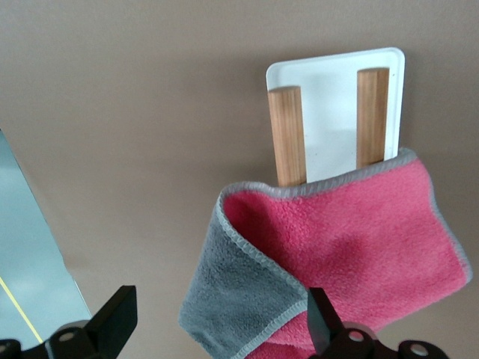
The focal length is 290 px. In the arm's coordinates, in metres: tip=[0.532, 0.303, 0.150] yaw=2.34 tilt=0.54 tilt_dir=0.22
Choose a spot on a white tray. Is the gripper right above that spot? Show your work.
White tray: pixel (326, 78)
Going straight down, the gripper lands at: (225, 288)
Gap right in the picture ≈ 0.037 m
Gap up in the picture ≈ 0.088 m
Picture right, in the arm's axes = (cos(yaw), sin(yaw)) = (cos(2.34), sin(2.34)) = (-0.696, 0.718)
Picture up, in the arm's axes = (-sin(yaw), cos(yaw)) = (-0.718, -0.696)
Move = gap right × picture right + gap up × picture up = 0.037 × (-0.696, 0.718) + 0.088 × (-0.718, -0.696) = (-0.089, -0.035) m
Target = tip + move = (0.532, 0.303) + (-0.089, -0.035) = (0.443, 0.268) m
Distance to move = √((-0.089)² + (-0.035)²) = 0.096 m
Lined up (within 0.02 m)? 0.096 ≥ 0.02, so no
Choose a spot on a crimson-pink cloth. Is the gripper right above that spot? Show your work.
Crimson-pink cloth: pixel (370, 239)
Going straight down, the gripper lands at: (225, 288)
Gap right in the picture ≈ 0.073 m
Gap up in the picture ≈ 0.032 m
Picture right, in the arm's axes = (cos(yaw), sin(yaw)) = (cos(2.34), sin(2.34)) = (-0.696, 0.718)
Picture up, in the arm's axes = (-sin(yaw), cos(yaw)) = (-0.718, -0.696)
Move = gap right × picture right + gap up × picture up = 0.073 × (-0.696, 0.718) + 0.032 × (-0.718, -0.696) = (-0.074, 0.030) m
Target = tip + move = (0.532, 0.303) + (-0.074, 0.030) = (0.458, 0.333) m
Distance to move = √((-0.074)² + 0.030²) = 0.080 m
Lined up (within 0.02 m)? 0.080 ≥ 0.02, so no
